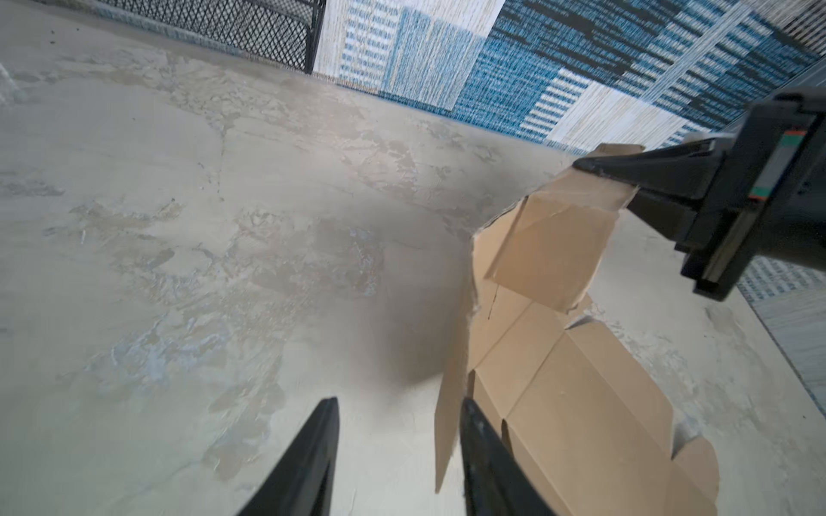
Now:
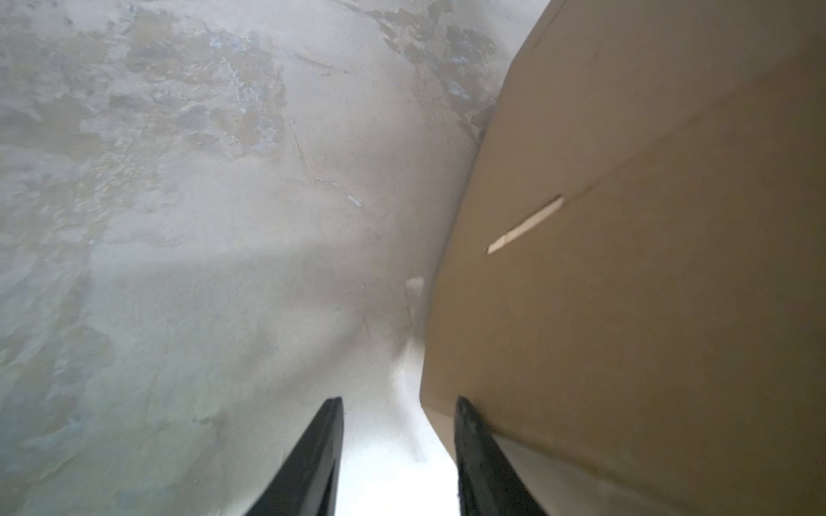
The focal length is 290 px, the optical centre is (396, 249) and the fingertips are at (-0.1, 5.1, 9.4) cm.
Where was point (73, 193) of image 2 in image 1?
[282, 312]
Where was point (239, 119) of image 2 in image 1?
[358, 277]
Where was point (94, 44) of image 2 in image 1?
[301, 237]
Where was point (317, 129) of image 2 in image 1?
[398, 283]
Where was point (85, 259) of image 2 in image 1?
[281, 348]
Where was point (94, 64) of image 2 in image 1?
[299, 247]
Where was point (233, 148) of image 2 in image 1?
[354, 293]
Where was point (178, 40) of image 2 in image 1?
[336, 233]
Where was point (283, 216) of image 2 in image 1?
[373, 335]
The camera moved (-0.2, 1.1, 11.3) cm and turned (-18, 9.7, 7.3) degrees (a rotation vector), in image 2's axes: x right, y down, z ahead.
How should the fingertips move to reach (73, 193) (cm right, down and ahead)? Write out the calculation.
Same point in image 1: (282, 312)
Lens distortion: small
Corrected for the turn = (282, 312) rotated by (18, -9.7, -7.3) degrees = (228, 239)
Parallax in x = 228 - 73 = 155 px
Pixels from centre = 228 - 396 = -168 px
Depth = (focal length * move right - pixels from centre * move ahead) / parallax = (290 * (-0.2) - (-168) * 11.3) / 155 = (-58 - (-1898.4)) / 155 = 1840.4 / 155 = 11.9 cm
Right of the camera = (x - centre x) * depth / focal length = (73 - 396) * 11.9 / 290 = -13.3 cm
Down from the camera = (y - centre y) * depth / focal length = (193 - 249) * 11.9 / 290 = -2.3 cm
From the fingertips = (right, down, depth) - fingertips = (-13.3, -2.3, 11.9) - (-0.1, 5.1, 9.4) = (-13.2, -7.4, 2.5) cm
Would the fingertips close on that exact spot? no
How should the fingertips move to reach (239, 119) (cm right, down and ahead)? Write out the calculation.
Same point in image 1: (358, 277)
Lens distortion: small, but non-square pixels can throw off triangulation
Depth ~ 15.7 cm
Right of the camera ~ -8.5 cm
Down from the camera ~ -6.6 cm
From the fingertips = (right, down, depth) - fingertips = (-8.5, -6.6, 15.7) - (-0.1, 5.1, 9.4) = (-8.4, -11.7, 6.3) cm
Would the fingertips close on that exact spot? no
